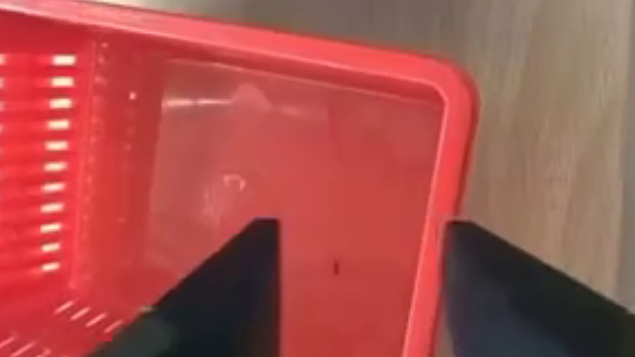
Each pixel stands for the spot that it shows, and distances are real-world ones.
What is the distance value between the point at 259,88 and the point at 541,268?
173mm

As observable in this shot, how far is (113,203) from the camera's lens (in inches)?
10.74

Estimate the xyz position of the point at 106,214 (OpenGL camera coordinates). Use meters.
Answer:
(-0.080, -0.013, -0.273)

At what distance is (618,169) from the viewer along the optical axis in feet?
0.679

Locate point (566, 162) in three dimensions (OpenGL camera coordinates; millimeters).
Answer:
(71, 5, -210)

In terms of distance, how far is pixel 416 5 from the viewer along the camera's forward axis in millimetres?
229

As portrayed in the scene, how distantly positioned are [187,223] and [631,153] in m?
0.157

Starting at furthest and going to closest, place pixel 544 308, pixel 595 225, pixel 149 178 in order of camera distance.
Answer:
1. pixel 149 178
2. pixel 595 225
3. pixel 544 308

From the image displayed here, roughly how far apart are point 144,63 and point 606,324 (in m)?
0.216

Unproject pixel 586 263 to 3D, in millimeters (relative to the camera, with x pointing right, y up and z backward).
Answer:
(76, -24, -211)

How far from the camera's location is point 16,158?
241 millimetres

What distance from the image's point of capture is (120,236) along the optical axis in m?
0.276

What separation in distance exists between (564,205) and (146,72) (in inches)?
5.89

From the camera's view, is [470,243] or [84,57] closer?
[470,243]

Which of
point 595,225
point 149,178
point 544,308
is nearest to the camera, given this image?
point 544,308

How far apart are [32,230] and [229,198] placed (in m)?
0.070

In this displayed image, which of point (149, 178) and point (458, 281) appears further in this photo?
point (149, 178)

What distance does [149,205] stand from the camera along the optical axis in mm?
274

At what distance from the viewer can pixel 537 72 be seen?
0.212m

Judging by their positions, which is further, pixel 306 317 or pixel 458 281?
pixel 306 317

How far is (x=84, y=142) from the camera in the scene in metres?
0.263

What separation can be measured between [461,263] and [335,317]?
156 millimetres

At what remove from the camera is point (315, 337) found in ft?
0.824
